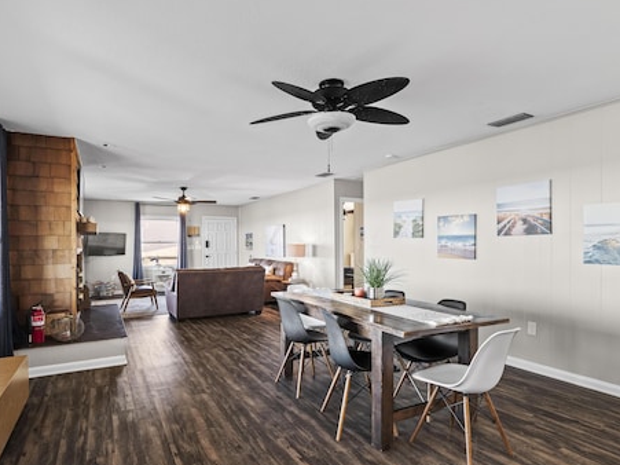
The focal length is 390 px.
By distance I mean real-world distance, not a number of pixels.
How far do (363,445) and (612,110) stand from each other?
350cm

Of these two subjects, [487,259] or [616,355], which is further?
[487,259]

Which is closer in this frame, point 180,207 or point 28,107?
point 28,107

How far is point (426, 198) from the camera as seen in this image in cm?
531

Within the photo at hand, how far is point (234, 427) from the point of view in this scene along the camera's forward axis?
274cm

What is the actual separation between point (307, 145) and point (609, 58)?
2973mm

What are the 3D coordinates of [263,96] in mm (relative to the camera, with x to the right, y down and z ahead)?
(-400, -1122, 3299)

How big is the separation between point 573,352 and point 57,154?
5.73 meters

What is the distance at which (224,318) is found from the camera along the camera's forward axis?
6694mm

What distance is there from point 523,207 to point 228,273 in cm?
454

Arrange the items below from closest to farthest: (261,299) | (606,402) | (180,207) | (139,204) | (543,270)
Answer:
(606,402) → (543,270) → (261,299) → (180,207) → (139,204)

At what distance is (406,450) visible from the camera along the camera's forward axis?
8.16ft

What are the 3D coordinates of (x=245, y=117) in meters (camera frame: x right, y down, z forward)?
(-0.64, -1.11, 3.82)

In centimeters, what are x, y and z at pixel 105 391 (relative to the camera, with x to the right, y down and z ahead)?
(-186, 144, 338)

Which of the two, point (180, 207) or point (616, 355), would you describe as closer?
point (616, 355)

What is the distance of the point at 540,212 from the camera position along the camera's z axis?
13.3 feet

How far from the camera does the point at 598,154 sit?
12.0ft

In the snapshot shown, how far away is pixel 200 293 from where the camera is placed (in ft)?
21.5

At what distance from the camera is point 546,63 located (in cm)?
280

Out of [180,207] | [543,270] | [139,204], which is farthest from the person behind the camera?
[139,204]

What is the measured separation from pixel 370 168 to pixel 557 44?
3.75 metres

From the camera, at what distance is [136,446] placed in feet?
8.06

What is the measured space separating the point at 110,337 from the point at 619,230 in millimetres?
5031
